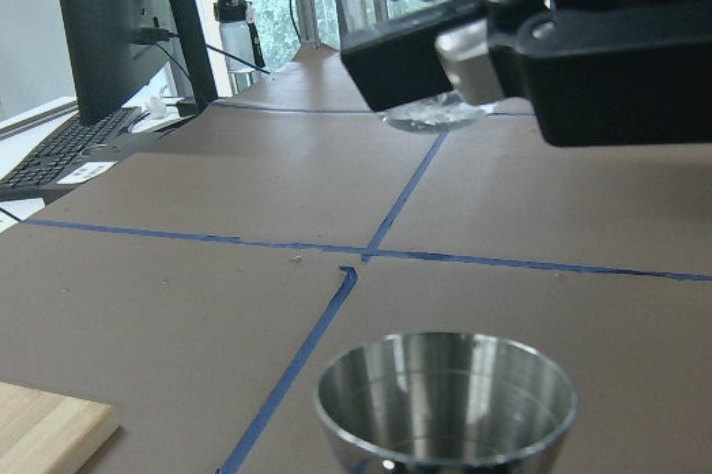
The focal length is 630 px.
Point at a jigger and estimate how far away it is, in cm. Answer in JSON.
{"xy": [447, 425], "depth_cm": 22.1}
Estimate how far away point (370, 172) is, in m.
0.734
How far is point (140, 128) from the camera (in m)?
1.268
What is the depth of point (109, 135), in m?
1.215
